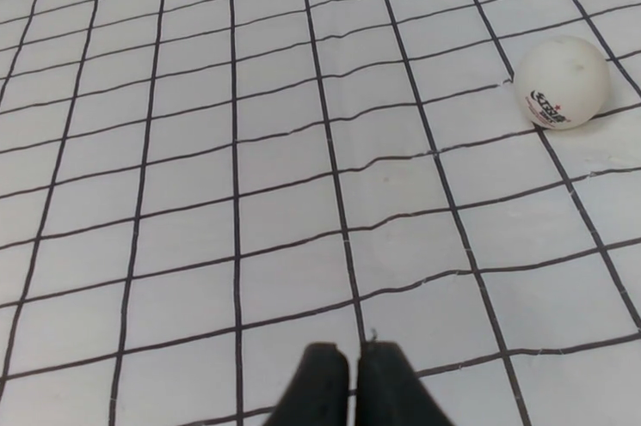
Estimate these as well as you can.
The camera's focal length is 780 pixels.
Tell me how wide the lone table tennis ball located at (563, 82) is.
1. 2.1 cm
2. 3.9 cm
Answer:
2
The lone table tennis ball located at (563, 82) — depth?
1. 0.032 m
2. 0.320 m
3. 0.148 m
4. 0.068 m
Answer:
2
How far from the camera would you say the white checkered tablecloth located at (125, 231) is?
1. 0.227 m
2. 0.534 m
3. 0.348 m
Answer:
3
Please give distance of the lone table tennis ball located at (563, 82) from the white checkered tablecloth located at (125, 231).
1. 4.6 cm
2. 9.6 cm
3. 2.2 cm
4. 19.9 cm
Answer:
4
